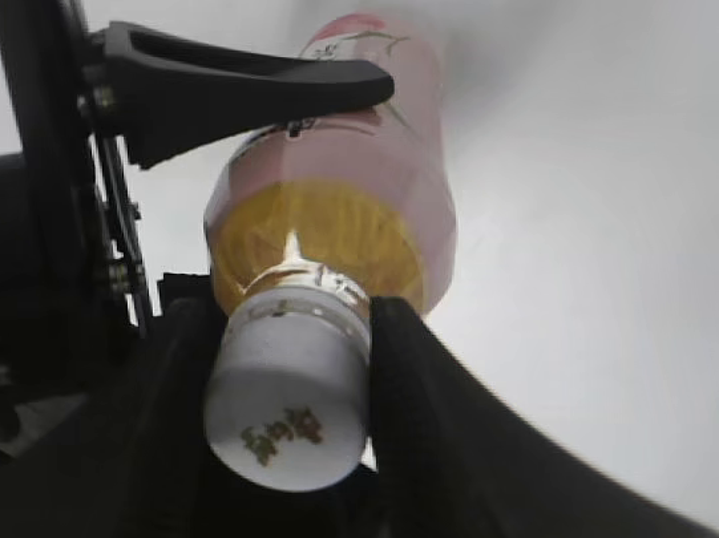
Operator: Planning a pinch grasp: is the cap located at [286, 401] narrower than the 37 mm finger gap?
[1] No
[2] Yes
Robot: 2
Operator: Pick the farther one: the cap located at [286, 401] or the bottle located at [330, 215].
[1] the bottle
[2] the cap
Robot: 1
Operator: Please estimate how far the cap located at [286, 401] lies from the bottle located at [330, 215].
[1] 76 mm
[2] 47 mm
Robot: 2
